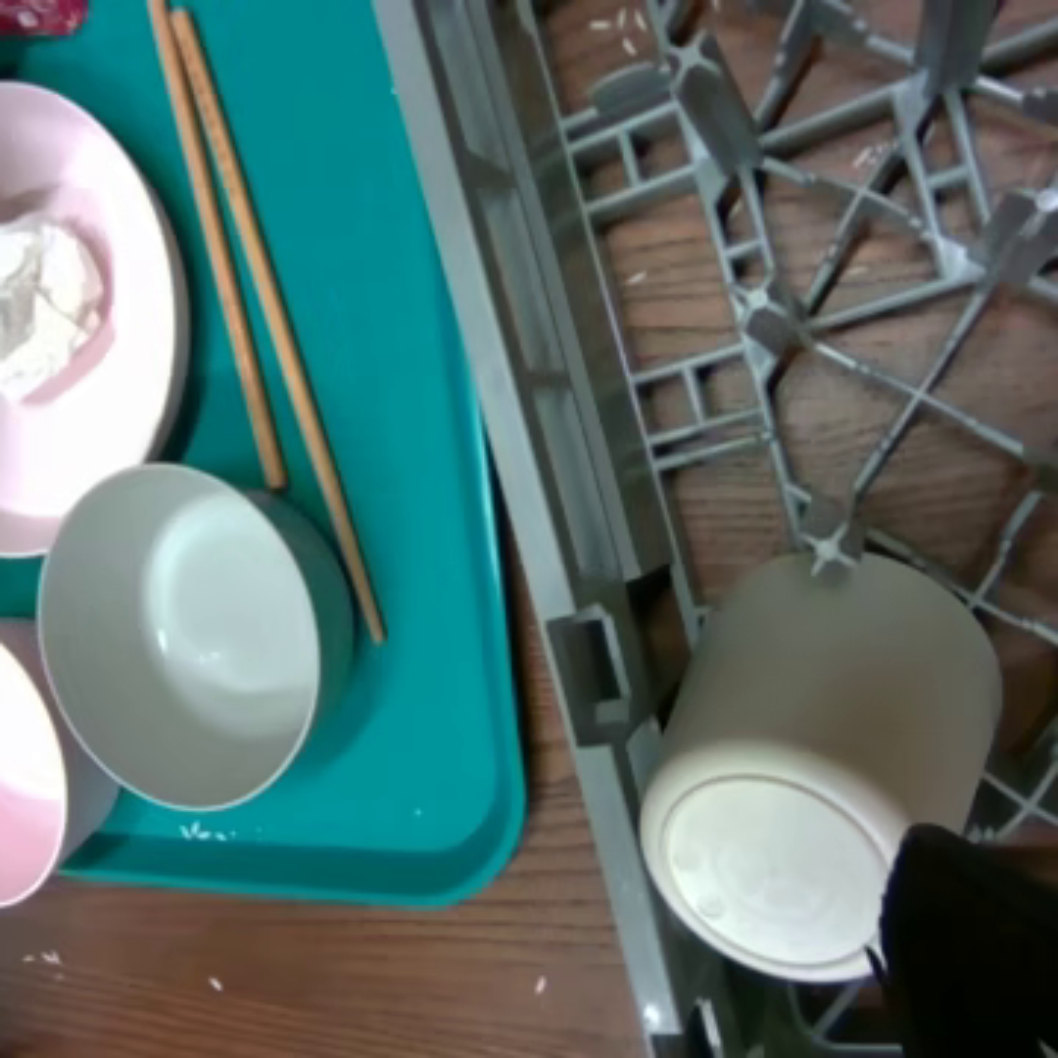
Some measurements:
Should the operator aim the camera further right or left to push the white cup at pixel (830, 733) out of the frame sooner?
Left.
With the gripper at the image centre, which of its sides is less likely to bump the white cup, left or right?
Left.
